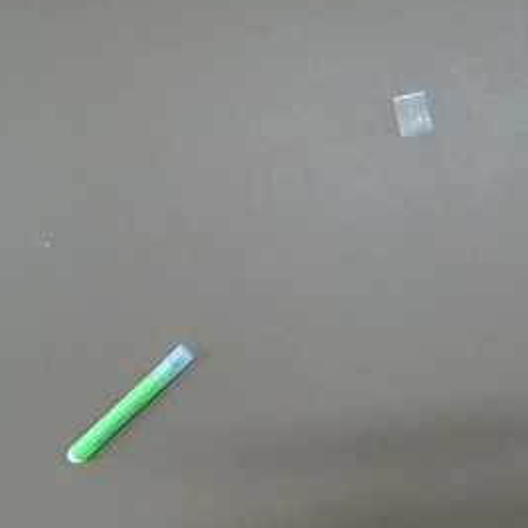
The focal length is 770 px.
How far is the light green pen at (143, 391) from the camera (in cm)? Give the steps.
True size ≈ 13.4 cm
Opposite edges: (69, 461), (188, 350)
Apparent size = √((188 - 69)² + (461 - 350)²) = 163 px
Depth = focal length × true size / apparent size = 770 × 13.4 / 163 = 63.3 cm
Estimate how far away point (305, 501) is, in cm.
60.7
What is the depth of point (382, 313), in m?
0.585
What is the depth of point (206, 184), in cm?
58.8
